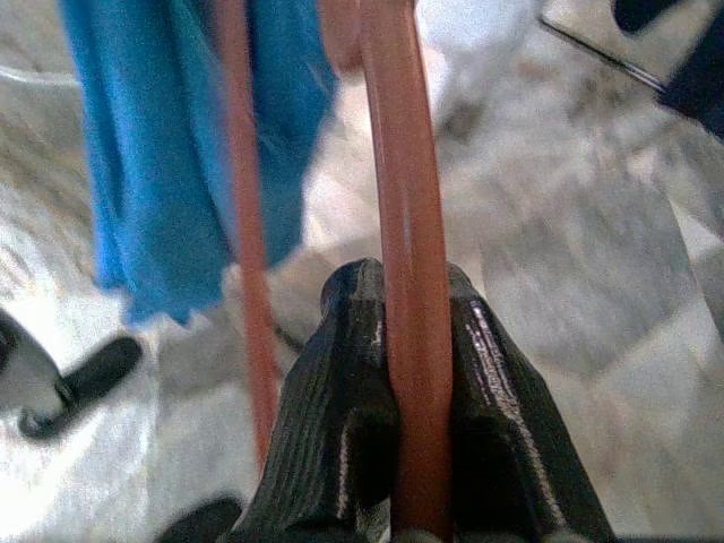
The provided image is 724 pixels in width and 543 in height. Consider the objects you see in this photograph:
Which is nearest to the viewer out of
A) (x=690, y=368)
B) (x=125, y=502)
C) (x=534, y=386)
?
(x=534, y=386)

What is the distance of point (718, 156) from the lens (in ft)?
3.20

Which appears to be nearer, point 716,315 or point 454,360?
point 454,360

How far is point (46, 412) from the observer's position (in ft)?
2.02

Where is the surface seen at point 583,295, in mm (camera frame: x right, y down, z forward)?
(415, 49, 847)

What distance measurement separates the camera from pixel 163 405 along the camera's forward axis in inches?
27.38

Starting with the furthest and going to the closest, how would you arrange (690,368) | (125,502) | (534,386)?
(690,368), (125,502), (534,386)

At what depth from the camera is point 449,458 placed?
6.1 centimetres

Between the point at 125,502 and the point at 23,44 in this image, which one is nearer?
the point at 125,502

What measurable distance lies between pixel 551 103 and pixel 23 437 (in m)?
1.13

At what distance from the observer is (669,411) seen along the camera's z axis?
0.81m

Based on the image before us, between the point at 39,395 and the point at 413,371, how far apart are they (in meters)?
0.64

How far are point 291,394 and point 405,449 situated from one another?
17 millimetres

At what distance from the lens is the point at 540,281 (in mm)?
847

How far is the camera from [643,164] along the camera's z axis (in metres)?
0.95

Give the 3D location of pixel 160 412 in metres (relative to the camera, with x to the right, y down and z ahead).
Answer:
(-0.303, 0.216, 0.692)

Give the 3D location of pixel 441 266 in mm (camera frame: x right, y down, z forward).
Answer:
(11, 0, 63)

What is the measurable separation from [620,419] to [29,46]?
1323 mm

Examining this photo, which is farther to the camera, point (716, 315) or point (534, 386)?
point (716, 315)

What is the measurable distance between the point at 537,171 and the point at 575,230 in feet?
0.46

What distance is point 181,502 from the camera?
65.4 cm

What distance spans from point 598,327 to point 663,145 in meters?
0.45

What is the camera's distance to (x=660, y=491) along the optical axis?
2.547 ft
